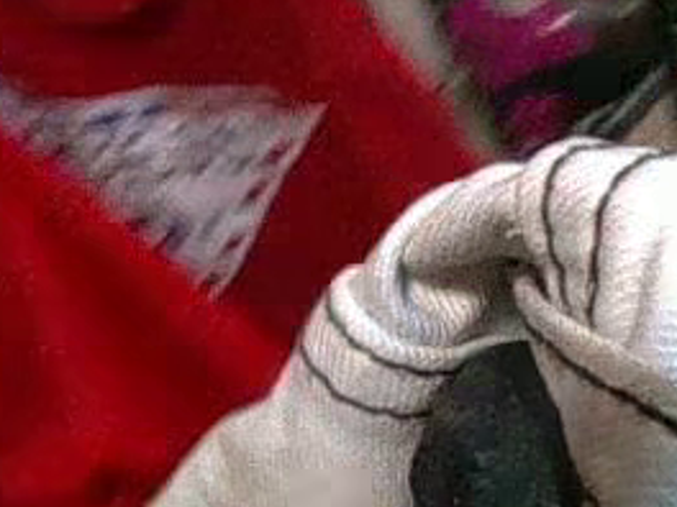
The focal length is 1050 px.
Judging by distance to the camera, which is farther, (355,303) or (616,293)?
(355,303)

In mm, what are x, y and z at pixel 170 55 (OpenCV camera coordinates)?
(-82, -99, 548)

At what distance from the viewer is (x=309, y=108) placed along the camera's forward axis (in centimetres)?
55.5

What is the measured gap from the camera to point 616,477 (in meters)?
0.063

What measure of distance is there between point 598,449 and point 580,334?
12mm

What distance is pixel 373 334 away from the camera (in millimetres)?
104

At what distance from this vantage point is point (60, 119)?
579mm

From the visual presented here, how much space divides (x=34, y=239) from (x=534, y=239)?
0.453 metres

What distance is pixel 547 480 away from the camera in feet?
0.213

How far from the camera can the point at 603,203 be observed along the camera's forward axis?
0.261 feet

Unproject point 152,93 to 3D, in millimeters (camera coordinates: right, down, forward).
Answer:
(-94, -82, 565)

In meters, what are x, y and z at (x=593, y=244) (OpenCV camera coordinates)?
(0.020, -0.001, 0.079)

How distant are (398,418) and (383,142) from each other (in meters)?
0.454

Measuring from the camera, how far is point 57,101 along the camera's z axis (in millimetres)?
572

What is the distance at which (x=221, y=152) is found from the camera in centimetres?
58.8

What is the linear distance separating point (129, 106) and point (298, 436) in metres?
0.475

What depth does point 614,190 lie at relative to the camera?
80mm

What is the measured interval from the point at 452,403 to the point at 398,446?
0.036 metres
